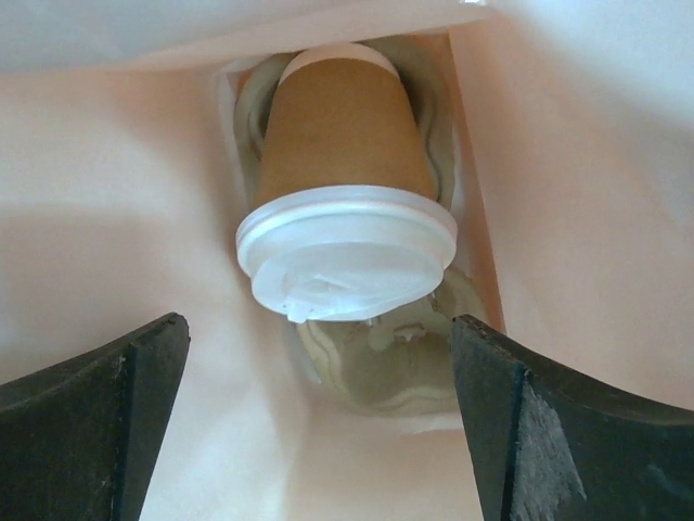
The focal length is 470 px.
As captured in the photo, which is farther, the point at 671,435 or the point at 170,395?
the point at 170,395

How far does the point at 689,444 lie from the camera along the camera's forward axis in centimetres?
4.9

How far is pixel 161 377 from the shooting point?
0.125 meters

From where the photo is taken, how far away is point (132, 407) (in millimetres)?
107

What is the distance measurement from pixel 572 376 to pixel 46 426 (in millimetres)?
96

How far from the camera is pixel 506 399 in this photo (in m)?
0.100

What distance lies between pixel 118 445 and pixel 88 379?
0.068ft

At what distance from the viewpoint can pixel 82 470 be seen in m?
0.086

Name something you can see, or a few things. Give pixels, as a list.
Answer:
- pulp holder (384, 375)

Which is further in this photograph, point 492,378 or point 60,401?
point 492,378

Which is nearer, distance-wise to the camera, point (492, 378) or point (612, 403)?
point (612, 403)

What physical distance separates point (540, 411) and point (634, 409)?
0.054 feet

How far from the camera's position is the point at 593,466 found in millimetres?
67

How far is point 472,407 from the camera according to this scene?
0.125 meters

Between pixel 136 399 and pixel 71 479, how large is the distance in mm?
27

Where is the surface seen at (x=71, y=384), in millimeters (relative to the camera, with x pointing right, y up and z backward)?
(-50, -23, -84)

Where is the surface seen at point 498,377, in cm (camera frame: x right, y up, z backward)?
(3.4, -2.6, -10.5)

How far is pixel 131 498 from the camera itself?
0.107 metres
